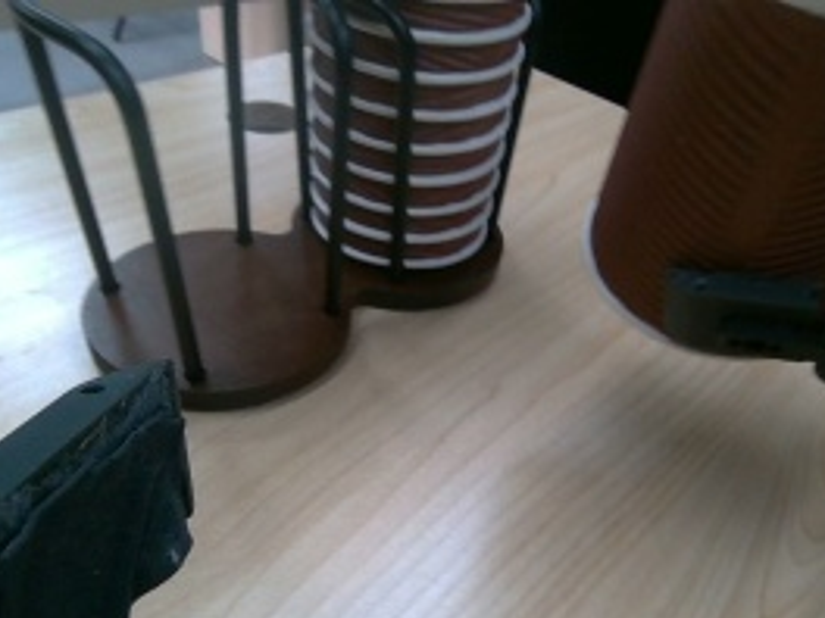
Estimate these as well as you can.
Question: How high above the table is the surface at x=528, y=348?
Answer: It's 0.0 in up.

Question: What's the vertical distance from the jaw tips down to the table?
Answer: I'd estimate 4.5 in.

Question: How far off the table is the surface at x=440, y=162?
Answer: Its height is 2.8 in.

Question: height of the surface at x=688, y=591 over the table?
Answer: Its height is 0.0 in.

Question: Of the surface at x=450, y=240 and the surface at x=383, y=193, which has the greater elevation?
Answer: The surface at x=383, y=193 is higher.

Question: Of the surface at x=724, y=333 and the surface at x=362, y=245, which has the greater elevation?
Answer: The surface at x=724, y=333 is higher.

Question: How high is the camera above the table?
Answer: The camera is at 7.8 in.

